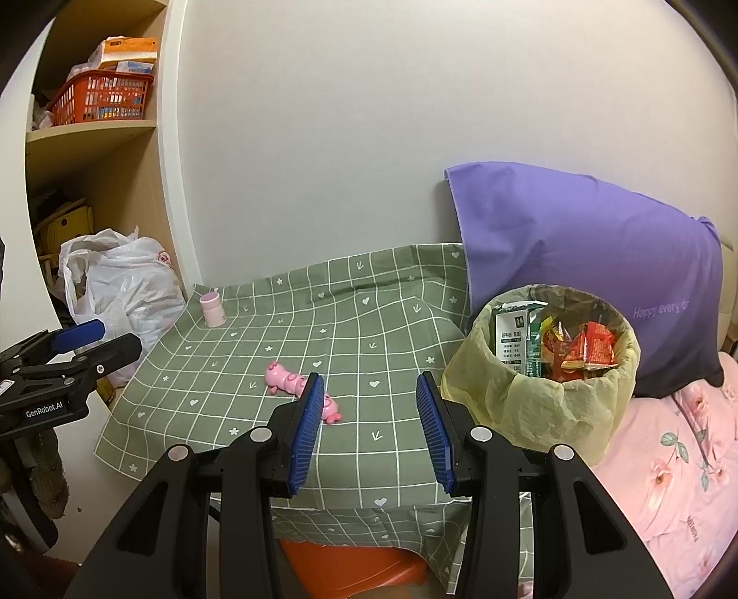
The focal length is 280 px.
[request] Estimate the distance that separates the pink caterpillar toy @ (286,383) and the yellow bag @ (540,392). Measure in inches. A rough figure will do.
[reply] Roughly 13in.
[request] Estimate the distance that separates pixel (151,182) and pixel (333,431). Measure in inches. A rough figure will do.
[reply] Roughly 25in.
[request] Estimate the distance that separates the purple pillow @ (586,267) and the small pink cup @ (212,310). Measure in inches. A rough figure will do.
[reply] Roughly 31in.
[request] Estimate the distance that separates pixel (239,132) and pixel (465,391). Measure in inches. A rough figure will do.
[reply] Roughly 25in.
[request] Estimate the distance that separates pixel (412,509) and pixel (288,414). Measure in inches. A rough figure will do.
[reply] Roughly 16in.
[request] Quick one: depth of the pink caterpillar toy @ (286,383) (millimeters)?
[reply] Roughly 399mm.
